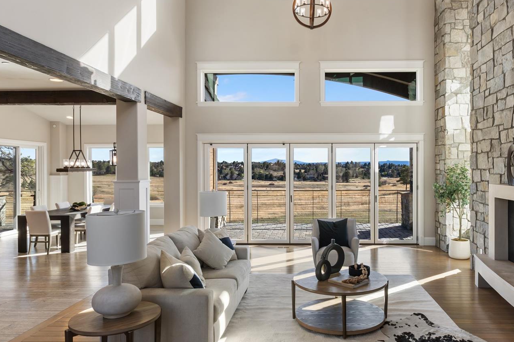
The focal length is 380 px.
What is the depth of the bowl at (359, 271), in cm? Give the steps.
Edge pixels: (348, 270), (370, 269)
Physical size ≈ 27.3 cm
Size in the image = √((370 - 348)² + (270 - 269)²) = 22 px
Depth = focal length × physical size / size in the image = 380 × 27.3 / 22 = 471.5 cm
